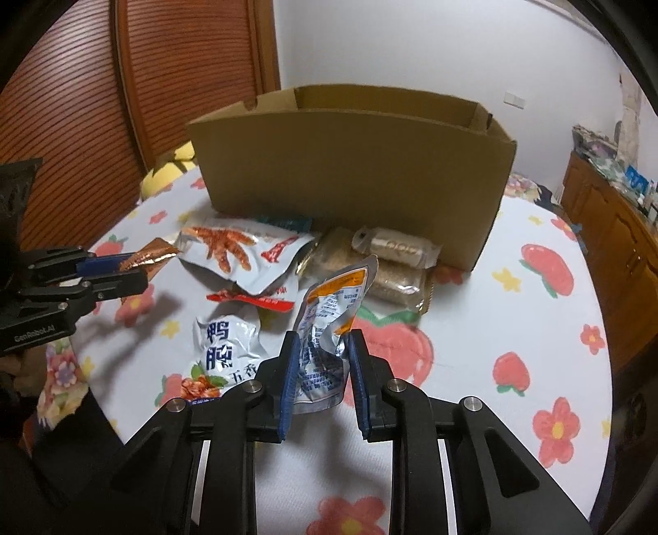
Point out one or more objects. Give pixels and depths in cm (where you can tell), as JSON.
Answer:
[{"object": "brown grain bar pack", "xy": [387, 279], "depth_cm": 17.7}, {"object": "orange band", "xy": [348, 282]}, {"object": "smaller pale bar", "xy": [395, 244], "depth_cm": 17.9}]

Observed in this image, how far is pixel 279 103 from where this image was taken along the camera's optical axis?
33.3cm

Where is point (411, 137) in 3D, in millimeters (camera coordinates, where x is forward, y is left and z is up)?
(142, -58, 89)

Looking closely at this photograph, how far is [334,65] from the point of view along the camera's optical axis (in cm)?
154.6

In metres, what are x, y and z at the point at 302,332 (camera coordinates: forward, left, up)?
(0.122, 0.010, -0.029)

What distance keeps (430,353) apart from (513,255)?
156 millimetres

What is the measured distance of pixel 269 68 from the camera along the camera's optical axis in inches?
63.13

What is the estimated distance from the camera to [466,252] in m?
0.187

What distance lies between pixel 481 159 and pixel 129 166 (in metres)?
0.995

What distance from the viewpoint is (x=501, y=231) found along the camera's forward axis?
0.238m

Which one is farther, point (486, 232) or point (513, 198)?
point (513, 198)

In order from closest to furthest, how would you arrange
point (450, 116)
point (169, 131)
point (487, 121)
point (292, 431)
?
point (292, 431) < point (487, 121) < point (450, 116) < point (169, 131)

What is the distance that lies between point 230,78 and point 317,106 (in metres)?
0.868

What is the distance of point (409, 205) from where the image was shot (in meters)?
0.181

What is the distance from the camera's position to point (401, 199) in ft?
0.592

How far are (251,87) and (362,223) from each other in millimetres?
1230

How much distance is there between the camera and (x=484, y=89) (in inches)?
46.72
